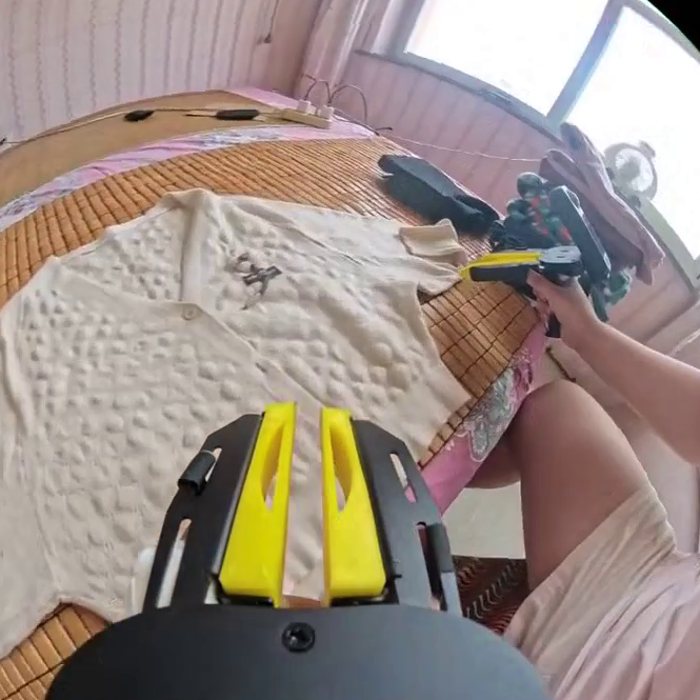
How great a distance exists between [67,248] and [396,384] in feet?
1.736

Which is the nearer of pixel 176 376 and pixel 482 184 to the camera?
pixel 176 376

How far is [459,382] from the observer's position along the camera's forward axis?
383 millimetres

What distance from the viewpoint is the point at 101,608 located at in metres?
0.117

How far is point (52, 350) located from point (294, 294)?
11.75 inches

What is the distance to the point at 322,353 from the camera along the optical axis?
0.327 m

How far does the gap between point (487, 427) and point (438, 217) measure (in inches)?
19.11

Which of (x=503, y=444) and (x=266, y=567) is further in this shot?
(x=503, y=444)

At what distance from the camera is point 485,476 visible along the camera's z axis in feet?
1.582

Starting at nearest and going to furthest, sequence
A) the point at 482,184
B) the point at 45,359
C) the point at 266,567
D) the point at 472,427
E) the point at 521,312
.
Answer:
the point at 266,567 < the point at 45,359 < the point at 472,427 < the point at 521,312 < the point at 482,184

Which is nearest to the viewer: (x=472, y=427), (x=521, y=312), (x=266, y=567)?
(x=266, y=567)

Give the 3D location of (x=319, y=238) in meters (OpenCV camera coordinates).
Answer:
(-0.044, -0.176, 0.456)

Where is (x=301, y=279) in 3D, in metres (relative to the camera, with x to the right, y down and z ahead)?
(-0.060, -0.091, 0.377)

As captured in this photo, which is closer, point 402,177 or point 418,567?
point 418,567

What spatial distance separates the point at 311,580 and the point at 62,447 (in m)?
0.257

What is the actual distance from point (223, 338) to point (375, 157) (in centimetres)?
82.5

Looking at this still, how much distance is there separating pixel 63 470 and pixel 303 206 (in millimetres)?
528

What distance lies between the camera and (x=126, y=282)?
0.317 meters

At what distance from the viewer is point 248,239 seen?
1.359 ft

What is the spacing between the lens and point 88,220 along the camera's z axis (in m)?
0.369

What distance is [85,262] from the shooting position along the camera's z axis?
313 mm

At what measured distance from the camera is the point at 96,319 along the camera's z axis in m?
0.269

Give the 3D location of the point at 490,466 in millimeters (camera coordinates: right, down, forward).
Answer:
(255, 196, 474)
